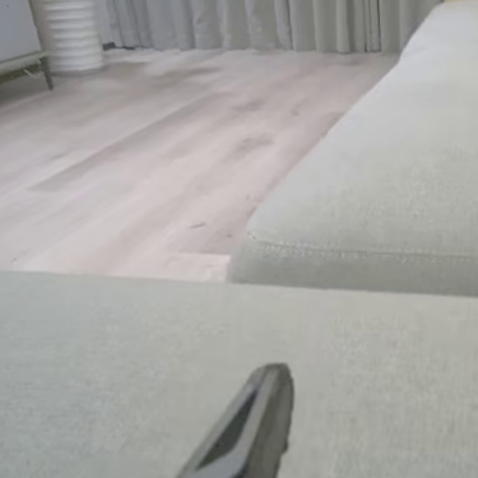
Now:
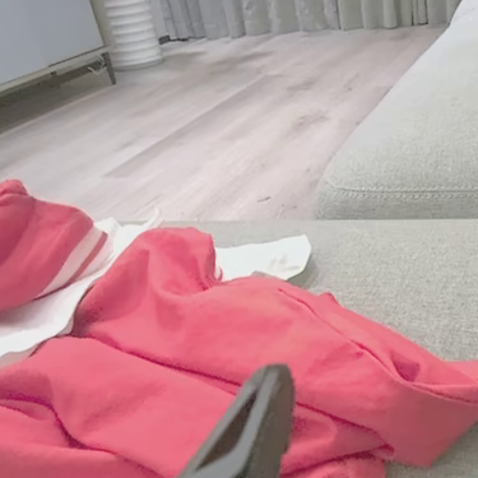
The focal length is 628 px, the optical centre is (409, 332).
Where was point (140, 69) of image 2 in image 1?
[81, 76]
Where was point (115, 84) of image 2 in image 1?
[52, 90]
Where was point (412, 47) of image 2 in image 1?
[363, 75]
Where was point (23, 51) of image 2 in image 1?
out of view
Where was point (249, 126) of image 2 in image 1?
[189, 145]
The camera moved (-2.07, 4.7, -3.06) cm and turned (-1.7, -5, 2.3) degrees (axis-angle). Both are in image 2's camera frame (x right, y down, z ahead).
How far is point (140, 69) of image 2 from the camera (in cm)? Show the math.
In image 1: (81, 76)
Lens distortion: small
Without the rotation = (81, 76) rotated by (1.7, 5, -2.3) degrees = (135, 77)
Shift in y = 77 − 69 = 8 px, too small to triangulate
Depth ≈ 321.2 cm
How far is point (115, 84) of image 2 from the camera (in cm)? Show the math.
In image 1: (52, 90)
Lens distortion: small
Without the rotation = (52, 90) rotated by (1.7, 5, -2.3) degrees = (108, 93)
Shift in y = 93 − 84 = 9 px, too small to triangulate
Depth ≈ 292.9 cm
